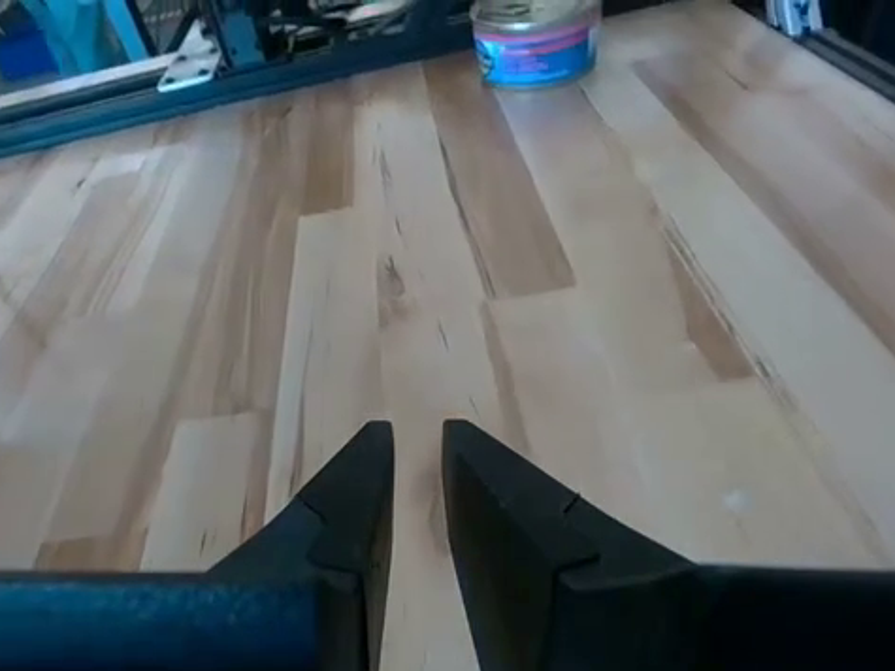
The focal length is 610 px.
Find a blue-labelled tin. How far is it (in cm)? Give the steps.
Position in the image: (534, 34)
Opposite edges: (475, 43), (596, 43)
Size in pixels = 596 − 475 = 121 px
Actual size ≈ 7.9 cm
Depth = focal length × actual size ÷ size in pixels = 610 × 7.9 ÷ 121 = 39.8 cm
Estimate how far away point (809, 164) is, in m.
0.29
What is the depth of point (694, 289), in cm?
24.6
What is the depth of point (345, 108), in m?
0.46
